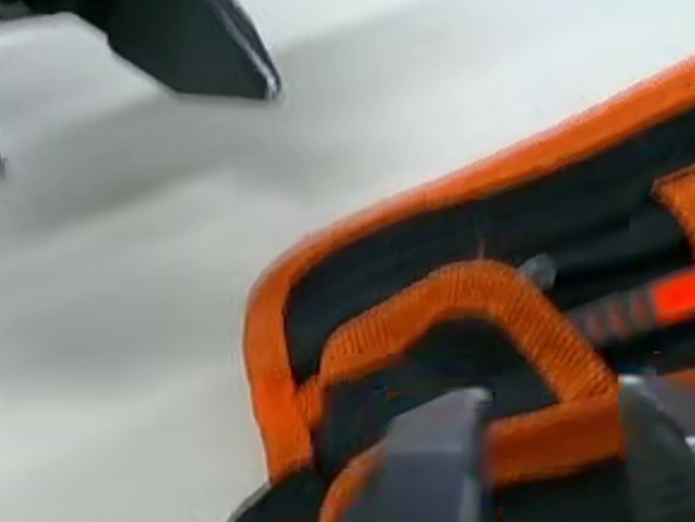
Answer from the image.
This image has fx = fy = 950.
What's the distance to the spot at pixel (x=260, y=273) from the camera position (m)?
Approximately 0.217 metres.
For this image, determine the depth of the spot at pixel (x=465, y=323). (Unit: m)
Approximately 0.168 metres.
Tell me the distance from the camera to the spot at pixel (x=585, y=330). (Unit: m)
Approximately 0.164 metres.
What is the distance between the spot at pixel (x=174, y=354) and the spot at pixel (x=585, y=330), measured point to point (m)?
Approximately 0.088 metres.
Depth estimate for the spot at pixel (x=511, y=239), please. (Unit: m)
Approximately 0.187 metres.
